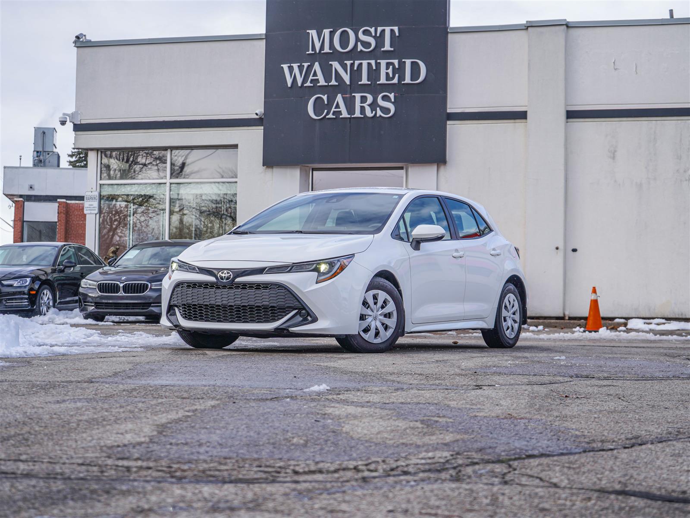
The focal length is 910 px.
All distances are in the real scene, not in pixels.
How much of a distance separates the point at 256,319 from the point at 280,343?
185 centimetres

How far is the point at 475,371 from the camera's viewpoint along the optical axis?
20.8 feet

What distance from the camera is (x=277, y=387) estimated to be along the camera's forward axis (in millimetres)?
5035

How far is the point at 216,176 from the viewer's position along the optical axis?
811 inches

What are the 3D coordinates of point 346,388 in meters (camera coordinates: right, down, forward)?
(0.01, 0.72, 5.07)

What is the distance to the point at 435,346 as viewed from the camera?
31.3ft

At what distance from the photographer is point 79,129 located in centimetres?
2144

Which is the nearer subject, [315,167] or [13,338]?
[13,338]

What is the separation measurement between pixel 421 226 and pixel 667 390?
10.8 feet

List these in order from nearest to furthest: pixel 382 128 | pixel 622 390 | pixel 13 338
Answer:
1. pixel 622 390
2. pixel 13 338
3. pixel 382 128

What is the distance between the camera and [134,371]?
19.2ft

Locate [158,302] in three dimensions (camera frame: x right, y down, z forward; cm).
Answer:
(-290, 68, 1425)

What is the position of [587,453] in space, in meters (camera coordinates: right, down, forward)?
(0.90, 0.72, 3.40)

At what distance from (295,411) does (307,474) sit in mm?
1231

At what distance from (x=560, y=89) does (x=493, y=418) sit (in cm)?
1563

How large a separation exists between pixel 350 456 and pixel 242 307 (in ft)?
14.5

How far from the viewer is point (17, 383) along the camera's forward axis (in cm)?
507

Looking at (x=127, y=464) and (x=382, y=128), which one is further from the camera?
(x=382, y=128)

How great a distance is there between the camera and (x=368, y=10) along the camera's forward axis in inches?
770

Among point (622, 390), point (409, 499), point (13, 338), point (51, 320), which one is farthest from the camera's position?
point (51, 320)

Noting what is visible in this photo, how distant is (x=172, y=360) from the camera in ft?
22.2

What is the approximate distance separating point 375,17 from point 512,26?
2.90m

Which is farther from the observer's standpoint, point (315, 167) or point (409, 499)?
point (315, 167)
